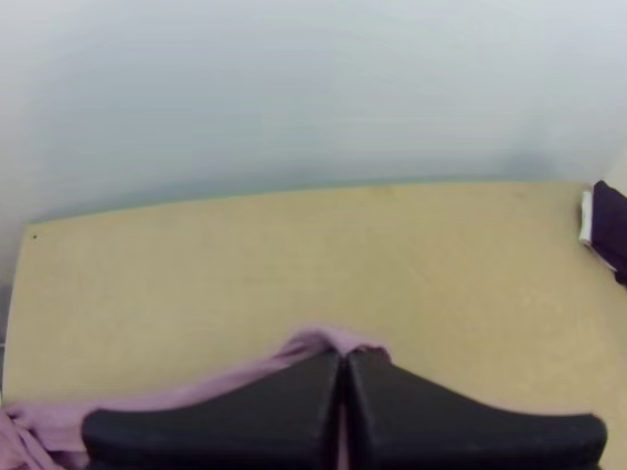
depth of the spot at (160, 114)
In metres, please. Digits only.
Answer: 0.474
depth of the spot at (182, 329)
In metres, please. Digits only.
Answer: 0.431
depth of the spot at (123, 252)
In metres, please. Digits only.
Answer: 0.487
